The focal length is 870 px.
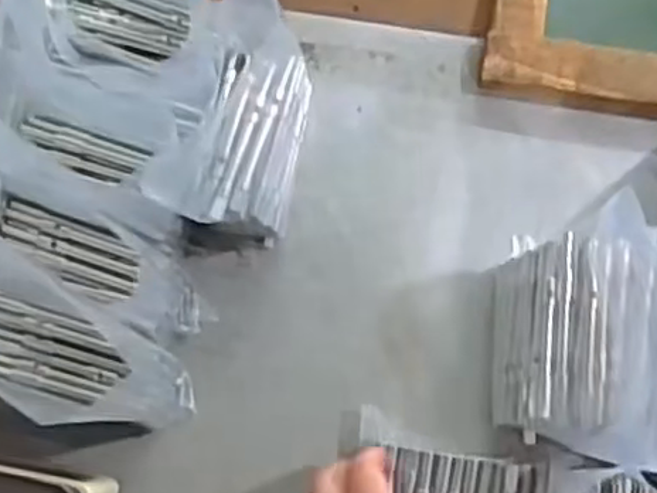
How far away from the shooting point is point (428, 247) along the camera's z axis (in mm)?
634

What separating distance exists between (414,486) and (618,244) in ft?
0.659

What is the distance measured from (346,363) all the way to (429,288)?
8.1 cm

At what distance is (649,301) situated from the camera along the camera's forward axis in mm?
526

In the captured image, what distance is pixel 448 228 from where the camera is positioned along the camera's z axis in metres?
0.638

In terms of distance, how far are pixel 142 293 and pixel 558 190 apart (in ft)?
1.017

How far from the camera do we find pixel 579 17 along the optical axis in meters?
1.347

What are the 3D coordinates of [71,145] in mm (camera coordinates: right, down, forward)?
(-169, -66, 576)

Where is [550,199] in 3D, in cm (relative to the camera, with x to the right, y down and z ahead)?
(16.3, -3.4, 64.0)

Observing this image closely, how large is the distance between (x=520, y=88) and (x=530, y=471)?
27.3cm

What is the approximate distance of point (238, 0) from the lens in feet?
1.855

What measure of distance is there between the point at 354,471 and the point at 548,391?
0.424 feet

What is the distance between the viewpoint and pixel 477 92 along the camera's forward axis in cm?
65.5

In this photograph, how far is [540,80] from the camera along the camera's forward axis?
2.090ft

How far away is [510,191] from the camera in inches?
25.33

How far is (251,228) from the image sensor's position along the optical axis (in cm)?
58.0

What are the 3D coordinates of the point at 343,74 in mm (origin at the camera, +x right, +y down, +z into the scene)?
(12, -129, 659)
